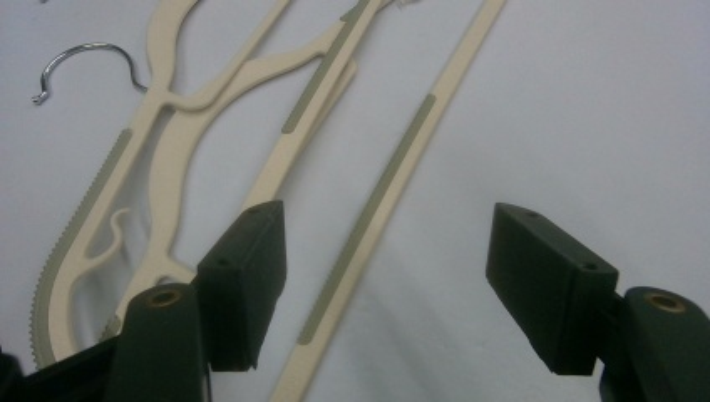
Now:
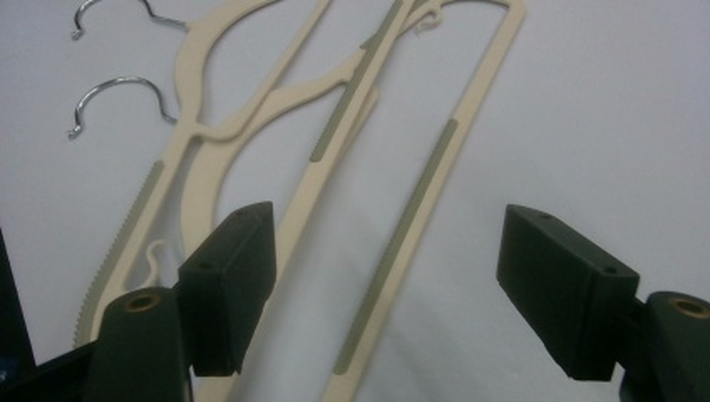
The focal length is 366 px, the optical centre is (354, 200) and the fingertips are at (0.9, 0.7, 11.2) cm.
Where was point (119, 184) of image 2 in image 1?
[85, 152]
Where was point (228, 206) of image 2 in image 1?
[198, 177]
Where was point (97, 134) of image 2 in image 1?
[64, 101]
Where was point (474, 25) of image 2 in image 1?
[458, 1]
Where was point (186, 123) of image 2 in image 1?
[157, 91]
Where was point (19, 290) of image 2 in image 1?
out of view
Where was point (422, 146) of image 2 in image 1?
[399, 120]
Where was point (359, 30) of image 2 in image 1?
[339, 3]
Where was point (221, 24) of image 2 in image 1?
out of view
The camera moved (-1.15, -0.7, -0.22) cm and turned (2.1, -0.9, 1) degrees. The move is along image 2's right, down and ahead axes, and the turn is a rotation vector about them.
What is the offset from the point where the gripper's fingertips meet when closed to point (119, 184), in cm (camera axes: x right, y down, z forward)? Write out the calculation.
Match in image 1: (85, 152)
Lens distortion: small
Corrected for the turn = (85, 152) rotated by (-2.1, 0.9, -1) degrees = (94, 171)
Parallax in x = 94 - 119 = -25 px
Pixels from centre = 94 - 354 = -260 px
Depth = (focal length * move right - pixels from centre * move ahead) / parallax = (366 * (-1.15) - (-260) * (-0.22)) / (-25) = (-420.9 - 57.2) / (-25) = -478.1 / (-25) = 19.1 cm
Right of the camera ~ -12.4 cm
Down from the camera ~ -0.9 cm
Offset = (right, down, depth) - fingertips = (-12.4, -0.9, 19.1) - (0.9, 0.7, 11.2) = (-13.3, -1.6, 7.9) cm
If I closed now, would that point be between the fingertips? no
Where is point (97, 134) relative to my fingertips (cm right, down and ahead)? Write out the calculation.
Match in image 1: (64, 101)
Lens distortion: small
Corrected for the turn = (64, 101) rotated by (-2.1, 0.9, -1) degrees = (74, 121)
Parallax in x = 74 - 97 = -23 px
Pixels from centre = 74 - 354 = -280 px
Depth = (focal length * move right - pixels from centre * move ahead) / parallax = (366 * (-1.15) - (-280) * (-0.22)) / (-23) = (-420.9 - 61.6) / (-23) = -482.5 / (-23) = 21.0 cm
Right of the camera ~ -14.9 cm
Down from the camera ~ -3.8 cm
Offset = (right, down, depth) - fingertips = (-14.9, -3.8, 21.0) - (0.9, 0.7, 11.2) = (-15.8, -4.5, 9.8) cm
If I closed now, would that point be between the fingertips? no
